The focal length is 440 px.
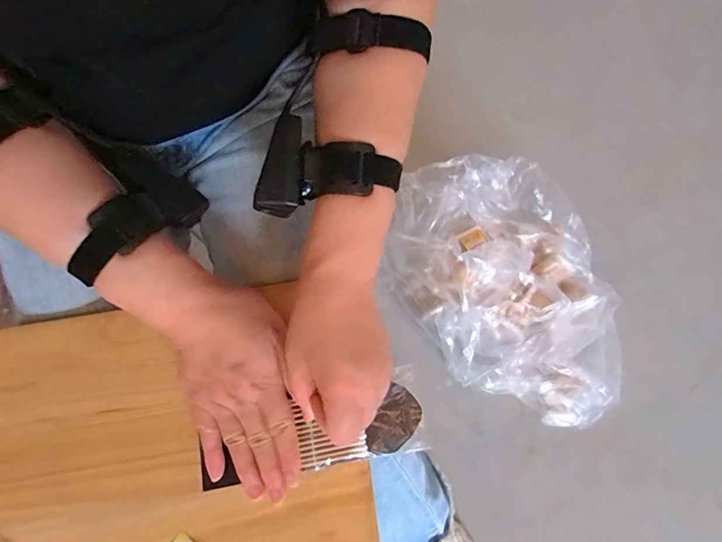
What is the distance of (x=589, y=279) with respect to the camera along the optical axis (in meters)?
0.819

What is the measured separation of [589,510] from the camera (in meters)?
0.775

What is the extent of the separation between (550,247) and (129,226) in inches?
29.10

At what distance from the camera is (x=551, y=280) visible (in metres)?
0.849

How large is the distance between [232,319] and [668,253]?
930 millimetres

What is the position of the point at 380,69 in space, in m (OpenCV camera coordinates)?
(0.013, -0.139, 0.304)

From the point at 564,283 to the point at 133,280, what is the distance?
766 mm

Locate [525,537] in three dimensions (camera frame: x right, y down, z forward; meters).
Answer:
(0.284, 0.459, 0.763)

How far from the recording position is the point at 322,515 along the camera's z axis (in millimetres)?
344

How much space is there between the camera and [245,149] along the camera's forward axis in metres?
0.392

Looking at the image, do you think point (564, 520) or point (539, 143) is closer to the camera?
point (564, 520)

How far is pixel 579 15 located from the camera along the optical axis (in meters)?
0.849

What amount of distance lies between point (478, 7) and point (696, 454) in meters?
1.008

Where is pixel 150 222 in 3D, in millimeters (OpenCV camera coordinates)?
(-158, -37, 332)

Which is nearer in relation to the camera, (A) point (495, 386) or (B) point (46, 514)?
(B) point (46, 514)

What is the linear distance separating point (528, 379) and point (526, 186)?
1.151ft

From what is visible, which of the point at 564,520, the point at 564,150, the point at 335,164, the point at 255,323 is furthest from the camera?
the point at 564,150

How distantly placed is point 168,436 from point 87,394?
0.083 metres

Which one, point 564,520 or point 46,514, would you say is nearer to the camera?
point 46,514

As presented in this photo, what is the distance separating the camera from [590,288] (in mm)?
828

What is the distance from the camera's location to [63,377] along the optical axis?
0.386 m

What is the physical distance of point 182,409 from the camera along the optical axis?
1.206 feet

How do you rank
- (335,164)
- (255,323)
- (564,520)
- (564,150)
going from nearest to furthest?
(335,164), (255,323), (564,520), (564,150)
